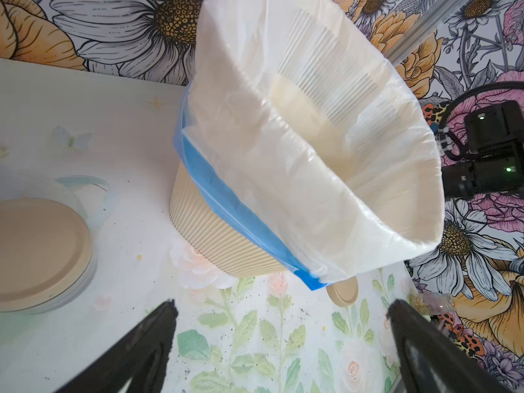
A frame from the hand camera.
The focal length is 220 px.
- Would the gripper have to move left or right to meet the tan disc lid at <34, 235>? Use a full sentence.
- For alignment with the tan disc lid at <34, 235>, the direction of travel is left.
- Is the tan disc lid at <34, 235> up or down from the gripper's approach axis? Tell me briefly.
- Shift down.
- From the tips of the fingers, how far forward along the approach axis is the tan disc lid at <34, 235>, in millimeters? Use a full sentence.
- Along the tool axis, the tan disc lid at <34, 235> sits beyond the tool tip by 84 millimeters.
